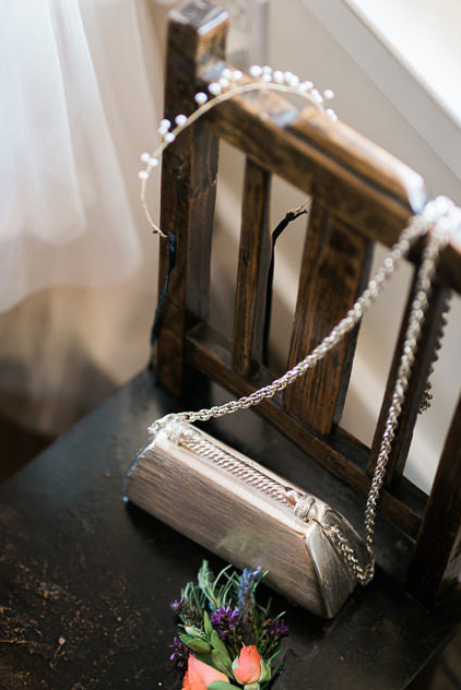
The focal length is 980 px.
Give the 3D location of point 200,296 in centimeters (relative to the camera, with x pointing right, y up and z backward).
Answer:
(-3, 4, -84)

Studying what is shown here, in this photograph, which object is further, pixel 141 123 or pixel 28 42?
pixel 141 123

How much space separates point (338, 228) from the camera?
0.65m

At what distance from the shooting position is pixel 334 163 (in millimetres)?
615

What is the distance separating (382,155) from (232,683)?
407 mm

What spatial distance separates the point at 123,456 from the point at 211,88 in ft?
1.22

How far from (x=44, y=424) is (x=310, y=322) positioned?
77cm

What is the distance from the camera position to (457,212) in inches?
23.2

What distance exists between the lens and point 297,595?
2.55ft

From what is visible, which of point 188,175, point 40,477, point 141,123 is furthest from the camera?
point 141,123

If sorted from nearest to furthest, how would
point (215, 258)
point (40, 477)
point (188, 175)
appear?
point (188, 175), point (40, 477), point (215, 258)

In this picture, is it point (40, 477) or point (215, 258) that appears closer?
point (40, 477)

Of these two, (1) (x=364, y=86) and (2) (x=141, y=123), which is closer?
(1) (x=364, y=86)

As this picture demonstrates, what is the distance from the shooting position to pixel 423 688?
101cm

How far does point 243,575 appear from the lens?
769 mm

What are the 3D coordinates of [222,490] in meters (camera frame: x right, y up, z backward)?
(-0.01, -0.11, -0.76)

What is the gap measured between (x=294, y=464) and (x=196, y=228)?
0.25 m

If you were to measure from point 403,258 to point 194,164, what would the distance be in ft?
0.62

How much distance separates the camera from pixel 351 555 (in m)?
0.78

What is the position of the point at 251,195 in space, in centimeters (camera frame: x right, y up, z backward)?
(2, 11, -70)

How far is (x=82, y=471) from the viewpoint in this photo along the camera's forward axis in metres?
0.89

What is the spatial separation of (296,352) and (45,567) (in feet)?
0.95

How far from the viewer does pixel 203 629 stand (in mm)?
765
